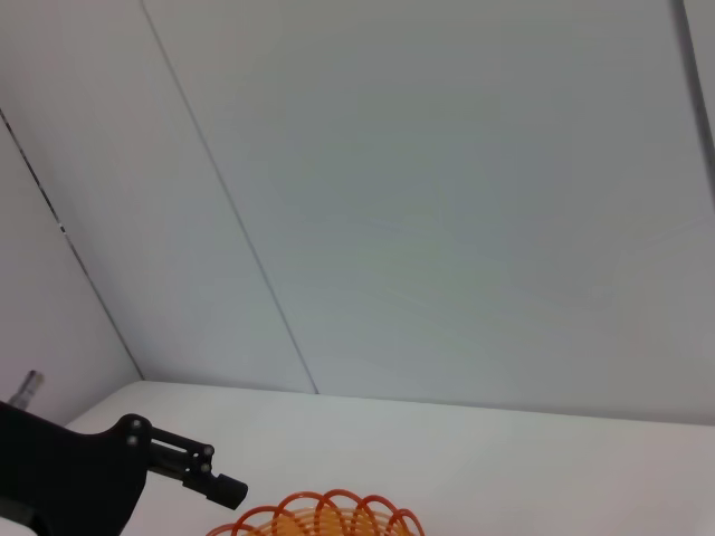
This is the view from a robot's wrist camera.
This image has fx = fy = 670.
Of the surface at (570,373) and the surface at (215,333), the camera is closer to the surface at (570,373).
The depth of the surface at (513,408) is 54.3 centimeters.
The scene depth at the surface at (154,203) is 72.6 centimeters.
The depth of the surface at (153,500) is 61.5 centimeters.
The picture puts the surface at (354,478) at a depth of 52.8 centimeters.
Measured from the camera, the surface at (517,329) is 50.3 centimeters away.
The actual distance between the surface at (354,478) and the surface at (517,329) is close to 17.1 centimeters.
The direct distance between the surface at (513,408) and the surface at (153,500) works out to 33.2 centimeters.
